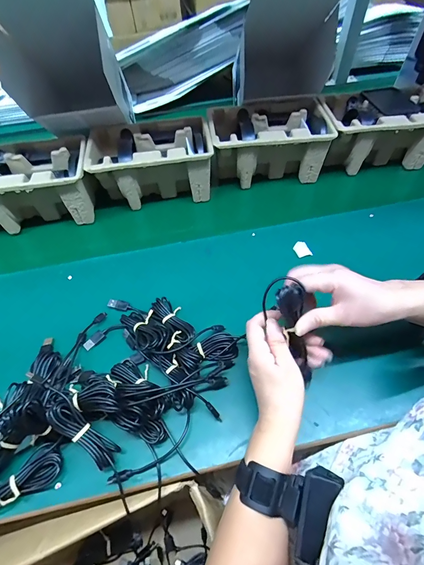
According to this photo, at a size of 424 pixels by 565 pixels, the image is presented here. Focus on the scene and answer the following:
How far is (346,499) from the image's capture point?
0.240 metres

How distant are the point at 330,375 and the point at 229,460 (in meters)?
0.160

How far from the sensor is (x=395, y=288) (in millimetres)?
327

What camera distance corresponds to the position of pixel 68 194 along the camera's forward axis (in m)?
0.528

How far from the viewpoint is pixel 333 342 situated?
1.380 feet

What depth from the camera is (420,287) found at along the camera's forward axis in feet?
1.096

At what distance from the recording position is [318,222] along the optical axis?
547mm

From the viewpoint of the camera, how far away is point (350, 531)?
21.5cm

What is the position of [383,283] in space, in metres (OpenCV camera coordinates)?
(0.187, 0.001, 0.334)

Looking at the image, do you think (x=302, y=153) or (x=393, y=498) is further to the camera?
(x=302, y=153)

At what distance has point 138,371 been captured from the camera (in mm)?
398

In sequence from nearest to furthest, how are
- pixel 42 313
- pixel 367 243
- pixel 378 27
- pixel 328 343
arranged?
pixel 328 343 < pixel 42 313 < pixel 367 243 < pixel 378 27

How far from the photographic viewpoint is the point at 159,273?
21.45 inches

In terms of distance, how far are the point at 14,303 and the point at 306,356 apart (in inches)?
18.06

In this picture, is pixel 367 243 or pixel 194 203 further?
pixel 194 203

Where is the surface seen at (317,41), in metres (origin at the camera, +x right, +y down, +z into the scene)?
(0.208, -0.477, 0.603)

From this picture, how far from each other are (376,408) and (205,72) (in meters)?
0.887

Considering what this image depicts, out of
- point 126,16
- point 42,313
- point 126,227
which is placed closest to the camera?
point 42,313

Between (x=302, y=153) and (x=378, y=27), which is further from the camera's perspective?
(x=378, y=27)

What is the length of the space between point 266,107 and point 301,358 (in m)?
0.513

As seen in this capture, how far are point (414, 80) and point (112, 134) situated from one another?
74.1 cm

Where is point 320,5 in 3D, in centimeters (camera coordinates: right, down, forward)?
(18.2, -46.5, 51.1)
